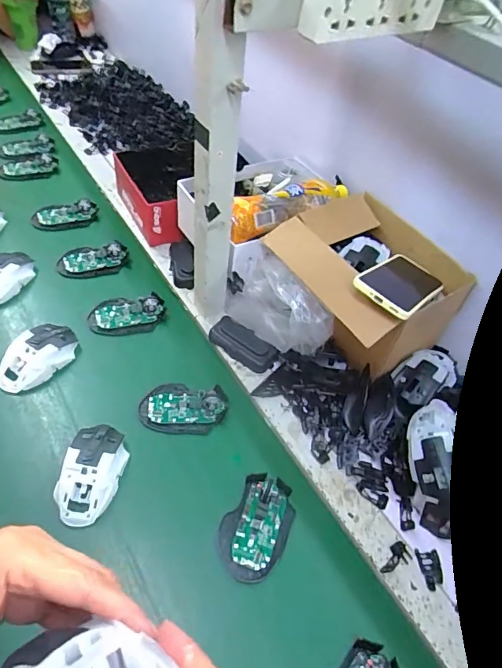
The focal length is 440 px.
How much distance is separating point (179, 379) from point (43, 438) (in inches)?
7.41

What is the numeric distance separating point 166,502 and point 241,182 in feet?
1.772

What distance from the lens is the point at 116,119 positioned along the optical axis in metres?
1.039

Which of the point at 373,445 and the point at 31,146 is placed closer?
the point at 373,445

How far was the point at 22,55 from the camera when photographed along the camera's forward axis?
1244mm

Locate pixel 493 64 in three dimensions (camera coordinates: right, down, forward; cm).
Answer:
(25.0, -27.8, 45.7)

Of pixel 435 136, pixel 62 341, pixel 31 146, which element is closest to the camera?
pixel 435 136

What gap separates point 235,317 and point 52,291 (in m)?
0.299

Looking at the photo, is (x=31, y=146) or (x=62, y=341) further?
(x=31, y=146)

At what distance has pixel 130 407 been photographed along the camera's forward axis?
0.599 m

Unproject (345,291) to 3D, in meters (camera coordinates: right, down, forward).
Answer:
(0.118, -0.054, 0.555)

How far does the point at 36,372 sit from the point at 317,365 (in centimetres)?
38.7

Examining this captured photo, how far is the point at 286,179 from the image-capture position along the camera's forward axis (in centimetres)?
72.4

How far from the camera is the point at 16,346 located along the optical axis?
0.606 metres

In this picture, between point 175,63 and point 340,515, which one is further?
point 175,63

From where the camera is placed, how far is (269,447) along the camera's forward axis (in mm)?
570

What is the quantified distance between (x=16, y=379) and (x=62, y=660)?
0.474m

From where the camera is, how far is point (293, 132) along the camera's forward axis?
0.760 m

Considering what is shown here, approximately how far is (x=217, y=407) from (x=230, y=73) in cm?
39.1

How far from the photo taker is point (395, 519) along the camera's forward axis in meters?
0.539

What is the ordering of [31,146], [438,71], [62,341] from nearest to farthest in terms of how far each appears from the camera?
[438,71] → [62,341] → [31,146]

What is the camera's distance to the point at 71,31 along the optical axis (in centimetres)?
132.4

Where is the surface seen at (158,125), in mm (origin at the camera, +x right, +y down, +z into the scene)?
(-210, -475, 1011)
